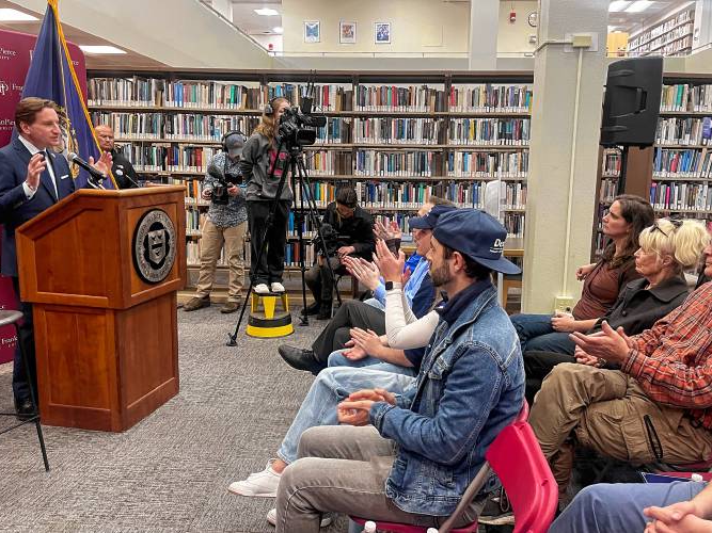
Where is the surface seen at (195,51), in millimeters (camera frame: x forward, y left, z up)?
(9506, 2498, 3360)

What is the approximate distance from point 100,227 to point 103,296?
0.33m

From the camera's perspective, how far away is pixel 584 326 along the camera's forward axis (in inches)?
120

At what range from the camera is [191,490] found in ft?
8.40

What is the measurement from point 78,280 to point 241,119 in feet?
11.5

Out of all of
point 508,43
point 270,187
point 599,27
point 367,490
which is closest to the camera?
point 367,490

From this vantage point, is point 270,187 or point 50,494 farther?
point 270,187

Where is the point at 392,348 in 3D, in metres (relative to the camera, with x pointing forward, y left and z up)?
(2.49, -0.15, -0.34)

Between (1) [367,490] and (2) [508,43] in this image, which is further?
(2) [508,43]

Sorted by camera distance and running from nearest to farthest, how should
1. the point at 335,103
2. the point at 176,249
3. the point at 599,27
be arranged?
the point at 176,249 → the point at 599,27 → the point at 335,103

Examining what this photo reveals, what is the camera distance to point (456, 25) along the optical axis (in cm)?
1309

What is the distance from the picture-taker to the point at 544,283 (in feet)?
14.7

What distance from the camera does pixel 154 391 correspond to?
10.9 feet

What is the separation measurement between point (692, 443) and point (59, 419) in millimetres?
2865

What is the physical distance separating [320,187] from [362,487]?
4.78 metres

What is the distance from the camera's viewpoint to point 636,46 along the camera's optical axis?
15.0 metres

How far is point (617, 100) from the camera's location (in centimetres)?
415

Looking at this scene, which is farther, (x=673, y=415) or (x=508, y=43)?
(x=508, y=43)

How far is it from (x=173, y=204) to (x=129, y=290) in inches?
25.3

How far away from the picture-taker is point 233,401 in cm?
353

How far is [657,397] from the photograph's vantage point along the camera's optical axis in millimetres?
2061

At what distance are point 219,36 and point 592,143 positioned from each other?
7.83m

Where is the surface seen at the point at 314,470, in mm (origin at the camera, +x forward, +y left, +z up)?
(1671, 114, -564)
